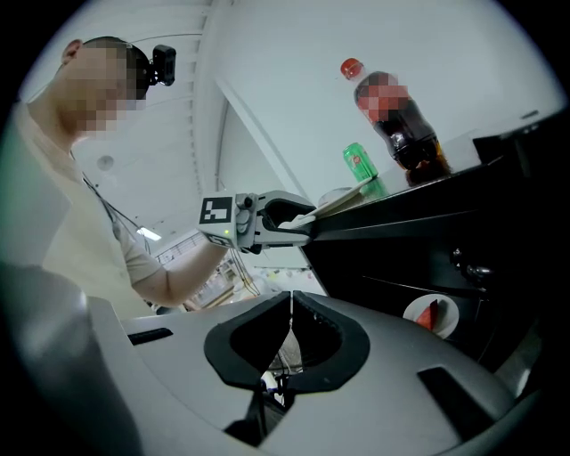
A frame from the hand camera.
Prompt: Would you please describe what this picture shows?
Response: A person wearing a head-mounted camera holds a gripper device near a dark surface with a bottle of dark liquid and a green can on it, seen from a low, wide-angle view with black gripper jaws in front.

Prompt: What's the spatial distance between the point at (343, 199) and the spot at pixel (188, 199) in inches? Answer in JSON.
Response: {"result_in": 146.5}

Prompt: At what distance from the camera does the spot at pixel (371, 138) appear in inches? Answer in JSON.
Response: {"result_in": 14.4}

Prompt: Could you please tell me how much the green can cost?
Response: I'm sorry, but I can't tell the can's price from the photo.

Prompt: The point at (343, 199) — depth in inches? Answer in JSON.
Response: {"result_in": 7.4}

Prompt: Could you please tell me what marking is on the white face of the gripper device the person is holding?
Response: A black-and-white square marker.

